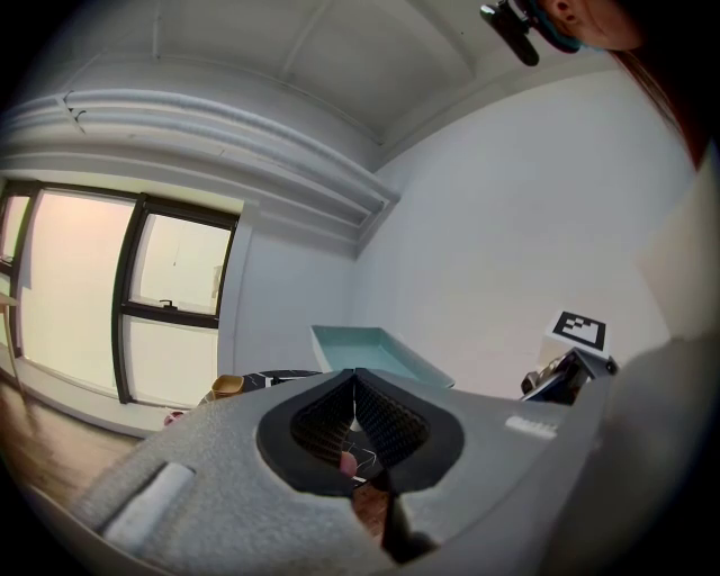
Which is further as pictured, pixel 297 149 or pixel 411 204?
pixel 411 204

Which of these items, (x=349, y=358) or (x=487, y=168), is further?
(x=487, y=168)

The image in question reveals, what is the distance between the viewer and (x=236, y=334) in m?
1.001

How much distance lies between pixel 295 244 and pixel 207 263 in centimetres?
75.5

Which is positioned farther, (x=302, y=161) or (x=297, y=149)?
(x=302, y=161)

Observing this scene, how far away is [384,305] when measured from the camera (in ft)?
4.022

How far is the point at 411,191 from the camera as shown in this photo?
1.179 m

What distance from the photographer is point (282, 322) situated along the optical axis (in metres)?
1.200

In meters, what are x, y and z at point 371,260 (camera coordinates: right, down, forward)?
(0.104, -0.221, 1.424)

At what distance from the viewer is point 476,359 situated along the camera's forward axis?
26.64 inches

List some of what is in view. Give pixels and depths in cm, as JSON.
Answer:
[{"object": "pan", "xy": [374, 351], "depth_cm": 31.3}]

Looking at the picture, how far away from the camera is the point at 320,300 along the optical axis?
1387 millimetres

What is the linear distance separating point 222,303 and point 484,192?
1.717 meters

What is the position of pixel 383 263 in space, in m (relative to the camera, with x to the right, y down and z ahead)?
(0.184, -0.177, 1.306)

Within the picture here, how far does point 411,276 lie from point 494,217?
58.9cm

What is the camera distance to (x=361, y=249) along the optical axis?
1568 millimetres

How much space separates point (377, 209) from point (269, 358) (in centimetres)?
151.6

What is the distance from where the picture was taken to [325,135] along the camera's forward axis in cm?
136.3
